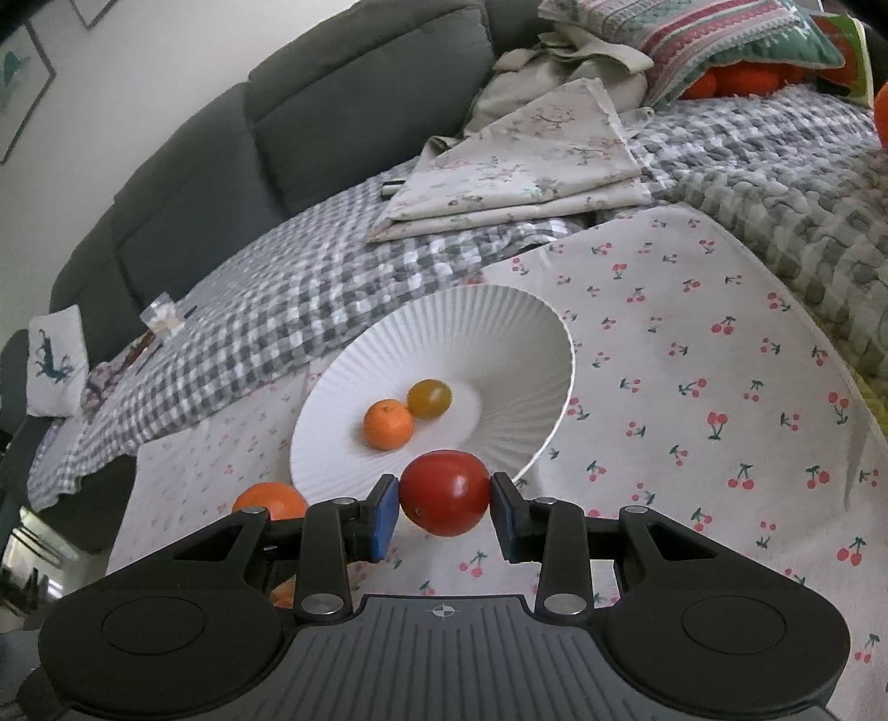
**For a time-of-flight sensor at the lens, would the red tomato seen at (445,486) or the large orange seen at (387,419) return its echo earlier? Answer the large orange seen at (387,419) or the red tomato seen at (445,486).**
The red tomato

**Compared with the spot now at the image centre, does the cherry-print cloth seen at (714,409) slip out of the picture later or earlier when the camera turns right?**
Later

